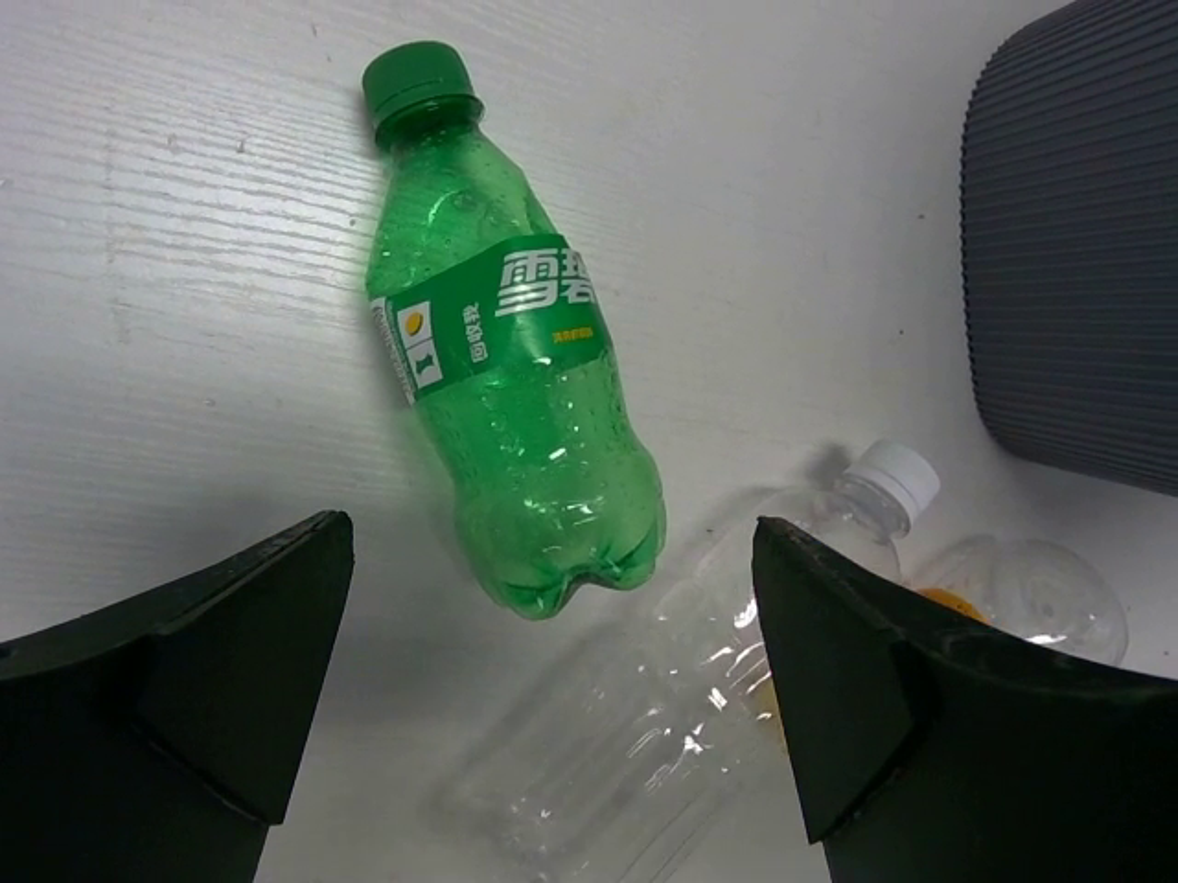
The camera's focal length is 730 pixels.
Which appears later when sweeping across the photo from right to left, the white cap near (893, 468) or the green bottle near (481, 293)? the green bottle
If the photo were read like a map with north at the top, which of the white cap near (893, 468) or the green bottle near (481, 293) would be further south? the white cap
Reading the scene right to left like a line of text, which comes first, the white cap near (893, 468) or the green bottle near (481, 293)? the white cap
